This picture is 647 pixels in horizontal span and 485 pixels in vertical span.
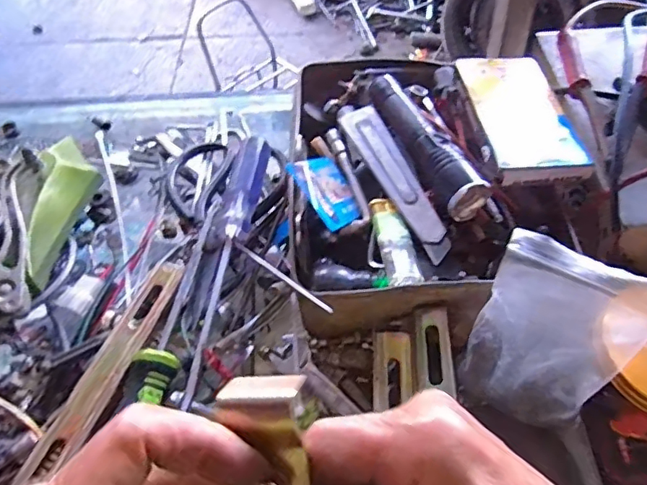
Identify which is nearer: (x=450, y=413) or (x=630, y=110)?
(x=450, y=413)

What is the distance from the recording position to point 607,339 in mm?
304

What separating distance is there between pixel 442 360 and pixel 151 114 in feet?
1.248

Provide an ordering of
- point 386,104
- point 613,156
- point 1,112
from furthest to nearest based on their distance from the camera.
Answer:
point 1,112
point 386,104
point 613,156

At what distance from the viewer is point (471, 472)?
167 mm

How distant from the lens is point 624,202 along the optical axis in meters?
0.358

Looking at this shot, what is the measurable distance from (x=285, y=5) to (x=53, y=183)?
2215mm

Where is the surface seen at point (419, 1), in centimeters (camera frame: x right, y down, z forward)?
(43.4, -108.2, 232.8)

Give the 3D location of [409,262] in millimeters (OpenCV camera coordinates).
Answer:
(59, 13, 361)

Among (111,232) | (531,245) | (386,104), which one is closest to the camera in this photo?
(531,245)

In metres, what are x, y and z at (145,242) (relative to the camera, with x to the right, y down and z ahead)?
(-0.138, -0.001, 0.457)

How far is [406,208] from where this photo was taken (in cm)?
38.6

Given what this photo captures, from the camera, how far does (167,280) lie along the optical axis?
41.1cm

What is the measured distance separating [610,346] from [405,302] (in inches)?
5.14

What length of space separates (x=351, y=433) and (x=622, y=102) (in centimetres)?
33.0

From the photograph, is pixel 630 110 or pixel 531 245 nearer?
pixel 531 245

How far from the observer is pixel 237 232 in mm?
416

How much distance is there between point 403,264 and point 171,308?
0.528ft

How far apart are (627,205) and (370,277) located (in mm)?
188

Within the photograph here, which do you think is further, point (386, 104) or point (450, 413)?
point (386, 104)

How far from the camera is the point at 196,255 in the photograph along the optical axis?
409 millimetres

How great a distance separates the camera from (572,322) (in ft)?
1.012

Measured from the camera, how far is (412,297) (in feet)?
1.188
